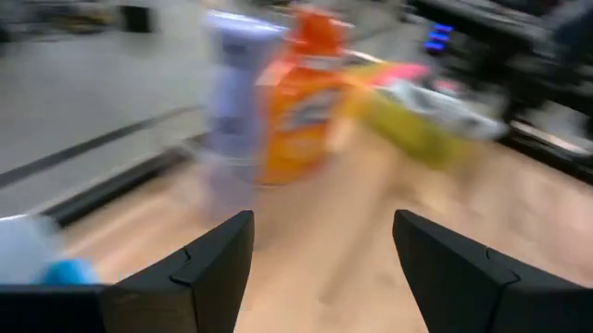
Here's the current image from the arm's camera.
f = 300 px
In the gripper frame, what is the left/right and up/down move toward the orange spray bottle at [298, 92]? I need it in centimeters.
left by 1.1 cm, up by 2.4 cm
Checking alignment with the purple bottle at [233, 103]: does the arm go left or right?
left
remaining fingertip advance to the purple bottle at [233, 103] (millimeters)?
127 mm
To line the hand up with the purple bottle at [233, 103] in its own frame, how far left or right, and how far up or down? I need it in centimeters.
left by 5.9 cm, up by 2.6 cm
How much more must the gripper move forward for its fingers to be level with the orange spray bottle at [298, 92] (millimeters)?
213 mm
